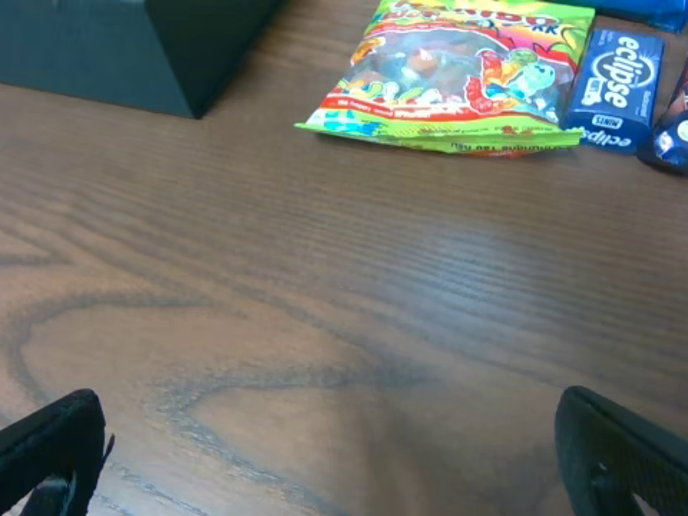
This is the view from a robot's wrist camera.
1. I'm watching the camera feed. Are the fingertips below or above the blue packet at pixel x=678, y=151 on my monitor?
Below.
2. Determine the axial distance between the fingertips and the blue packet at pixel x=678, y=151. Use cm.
14.4cm.
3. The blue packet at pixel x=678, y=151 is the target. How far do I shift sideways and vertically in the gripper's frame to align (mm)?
164mm right / 27mm up.
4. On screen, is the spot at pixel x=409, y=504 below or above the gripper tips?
Below.
